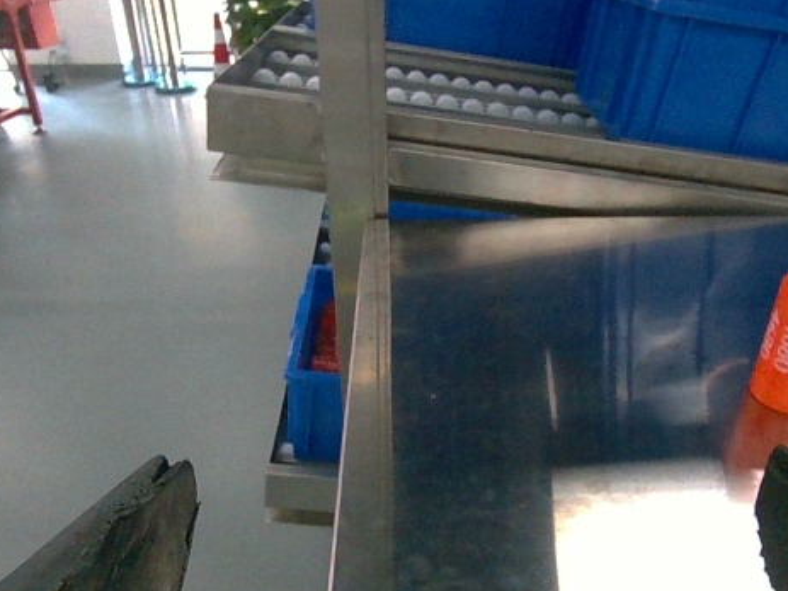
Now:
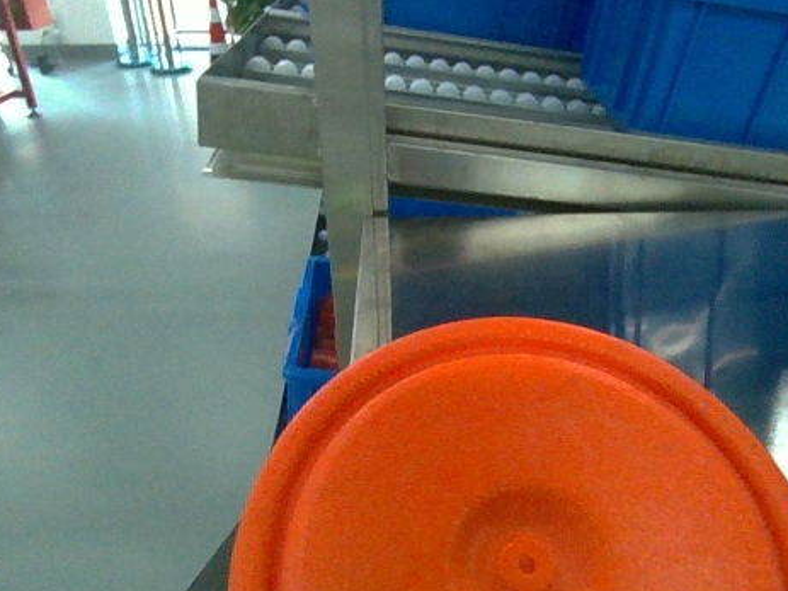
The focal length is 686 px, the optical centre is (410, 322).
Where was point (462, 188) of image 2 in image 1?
[459, 192]
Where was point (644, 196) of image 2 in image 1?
[635, 202]
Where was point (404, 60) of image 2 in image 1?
[405, 74]
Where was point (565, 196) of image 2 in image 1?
[559, 201]
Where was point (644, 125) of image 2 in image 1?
[634, 135]
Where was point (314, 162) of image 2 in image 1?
[318, 167]
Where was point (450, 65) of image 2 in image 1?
[449, 80]
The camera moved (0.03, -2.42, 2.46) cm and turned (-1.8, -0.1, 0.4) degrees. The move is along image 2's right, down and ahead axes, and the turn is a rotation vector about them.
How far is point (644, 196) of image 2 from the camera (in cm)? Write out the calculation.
Same point in image 1: (635, 202)
Lens distortion: small
Without the rotation = (635, 202) rotated by (1.8, 0.1, -0.4) degrees = (637, 178)
Parallax in y = 178 - 196 = -18 px
Pixels from centre = 178 - 322 = -144 px
Depth = (focal length · move down - pixels from centre · move ahead) / parallax = (686 · (-2.42) - (-144) · 2.46) / (-18) = (-1660.12 - (-354.24)) / (-18) = -1305.88 / (-18) = 72.5 cm
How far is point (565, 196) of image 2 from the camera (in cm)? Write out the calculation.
Same point in image 1: (559, 201)
Lens distortion: small
Without the rotation = (559, 201) rotated by (1.8, 0.1, -0.4) degrees = (560, 178)
Parallax in y = 178 - 196 = -18 px
Pixels from centre = 178 - 322 = -144 px
Depth = (focal length · move down - pixels from centre · move ahead) / parallax = (686 · (-2.42) - (-144) · 2.46) / (-18) = (-1660.12 - (-354.24)) / (-18) = -1305.88 / (-18) = 72.5 cm
